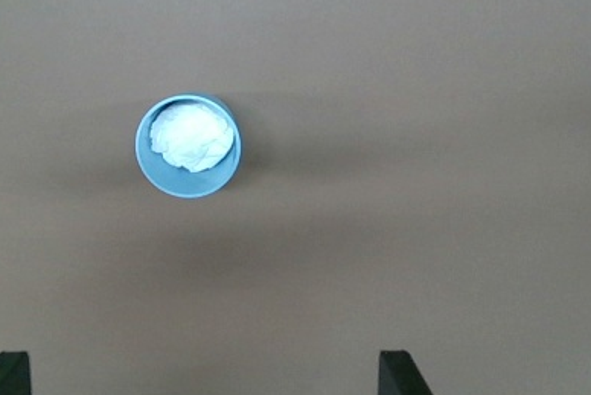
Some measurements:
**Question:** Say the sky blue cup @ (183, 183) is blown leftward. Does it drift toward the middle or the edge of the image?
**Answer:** the edge

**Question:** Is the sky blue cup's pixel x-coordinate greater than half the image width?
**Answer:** no

